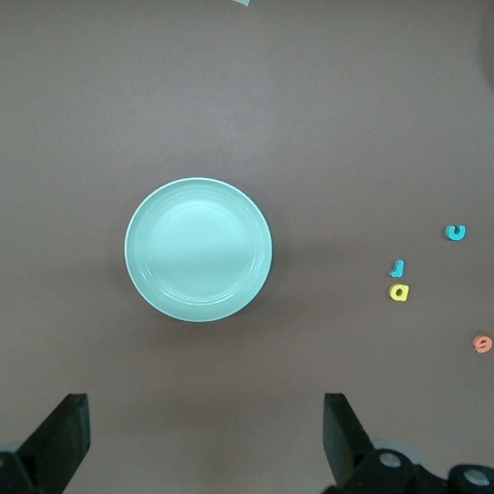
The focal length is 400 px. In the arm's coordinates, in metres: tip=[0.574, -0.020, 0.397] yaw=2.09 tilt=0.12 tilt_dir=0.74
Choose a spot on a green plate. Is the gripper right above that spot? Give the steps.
Green plate: at (199, 247)
Going straight down, the gripper lands at: (217, 238)
Error right in the image ~ -0.026 m
Error up in the image ~ -0.013 m
Image right, in the arm's axes = (cos(yaw), sin(yaw)) = (cos(2.09), sin(2.09)) = (-0.496, 0.868)
Image up, in the arm's axes = (-sin(yaw), cos(yaw)) = (-0.868, -0.496)
Move = error right * image right + error up * image up = -0.026 * (-0.496, 0.868) + (-0.013) * (-0.868, -0.496) = (0.024, -0.016) m
Target = tip + move = (0.574, -0.020) + (0.024, -0.016) = (0.598, -0.036) m
Length of the move = sqrt(0.024**2 + (-0.016)**2) = 0.029 m
Lined up (within 0.02 m)? 0.029 >= 0.02, so no
